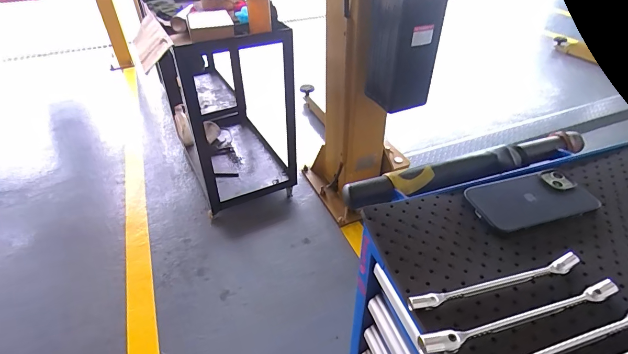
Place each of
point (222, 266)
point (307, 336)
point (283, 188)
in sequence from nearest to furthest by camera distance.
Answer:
point (307, 336) < point (222, 266) < point (283, 188)

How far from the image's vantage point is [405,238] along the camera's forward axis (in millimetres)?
396

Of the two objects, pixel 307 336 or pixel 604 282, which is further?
pixel 307 336

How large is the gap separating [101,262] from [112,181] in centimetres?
58.1

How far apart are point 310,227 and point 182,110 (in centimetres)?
111.8

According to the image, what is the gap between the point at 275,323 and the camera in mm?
1406

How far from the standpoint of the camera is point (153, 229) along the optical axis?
1814 millimetres

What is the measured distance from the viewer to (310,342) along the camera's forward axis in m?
1.363

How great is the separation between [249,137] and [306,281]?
3.702 ft

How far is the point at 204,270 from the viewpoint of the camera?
5.169 ft

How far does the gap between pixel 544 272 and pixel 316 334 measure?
1.153 meters

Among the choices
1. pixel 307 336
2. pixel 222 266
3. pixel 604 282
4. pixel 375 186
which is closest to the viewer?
pixel 604 282

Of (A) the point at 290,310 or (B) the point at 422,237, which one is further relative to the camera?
(A) the point at 290,310

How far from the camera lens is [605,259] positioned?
38.1 cm

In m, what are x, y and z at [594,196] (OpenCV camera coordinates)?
(0.345, 0.024, 0.442)

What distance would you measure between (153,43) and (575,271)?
144.9cm

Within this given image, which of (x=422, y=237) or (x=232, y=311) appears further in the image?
(x=232, y=311)

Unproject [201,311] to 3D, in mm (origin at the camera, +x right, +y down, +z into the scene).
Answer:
(-456, 545, 1455)

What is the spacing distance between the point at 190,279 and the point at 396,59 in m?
1.209

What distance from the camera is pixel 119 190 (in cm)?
205.0

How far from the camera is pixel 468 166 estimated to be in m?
0.558

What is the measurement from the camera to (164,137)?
8.332 ft

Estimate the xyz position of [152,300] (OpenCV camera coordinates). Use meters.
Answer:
(-0.674, 0.516, 1.503)
